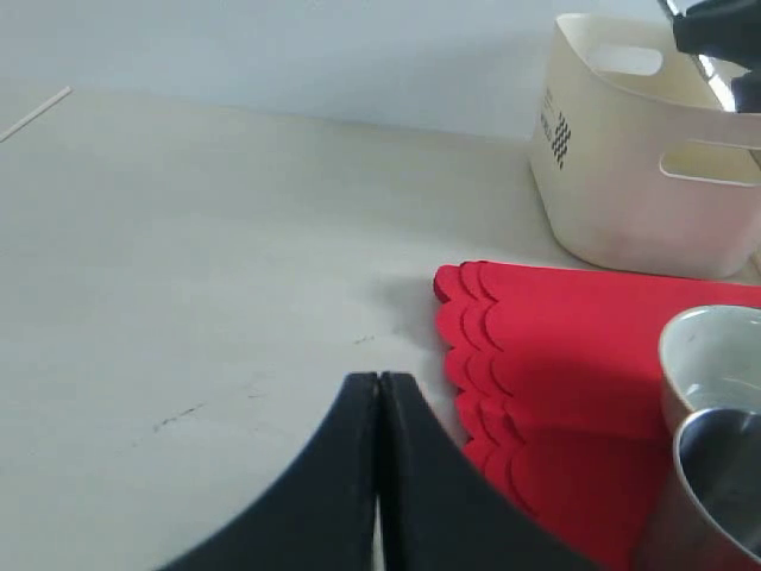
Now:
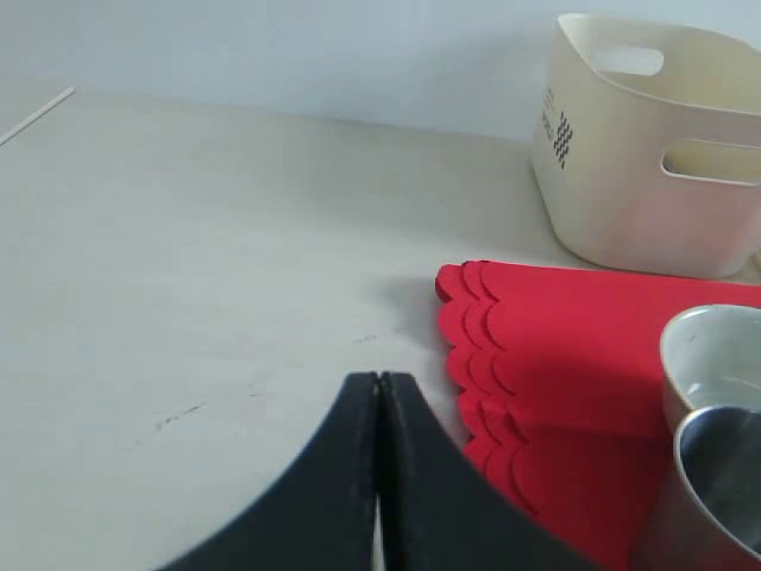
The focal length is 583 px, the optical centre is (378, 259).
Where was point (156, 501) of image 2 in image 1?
[152, 503]
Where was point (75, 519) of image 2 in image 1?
[71, 521]
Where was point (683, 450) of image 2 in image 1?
[682, 451]
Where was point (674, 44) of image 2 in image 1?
[673, 45]
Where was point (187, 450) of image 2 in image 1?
[183, 452]
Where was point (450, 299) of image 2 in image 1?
[448, 299]
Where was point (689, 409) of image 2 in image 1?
[688, 411]
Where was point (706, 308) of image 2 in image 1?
[705, 309]
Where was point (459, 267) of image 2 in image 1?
[457, 267]
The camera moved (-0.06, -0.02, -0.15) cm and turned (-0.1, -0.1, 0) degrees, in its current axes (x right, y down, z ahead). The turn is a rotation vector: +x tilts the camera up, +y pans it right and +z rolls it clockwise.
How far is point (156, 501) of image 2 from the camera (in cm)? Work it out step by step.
In image 1: (152, 503)
Lens distortion: small
Corrected for the turn = (152, 503) rotated by (0.1, 0.1, 0) degrees = (153, 502)
Parallax in x = 153 - 156 = -3 px, too small to triangulate
Depth: about 28.2 cm
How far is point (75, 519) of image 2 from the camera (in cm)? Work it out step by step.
In image 1: (71, 521)
Lens distortion: small
Corrected for the turn = (71, 521) rotated by (0.1, 0.1, 0) degrees = (73, 520)
Parallax in x = 73 - 75 = -2 px, too small to triangulate
Depth: about 27.2 cm
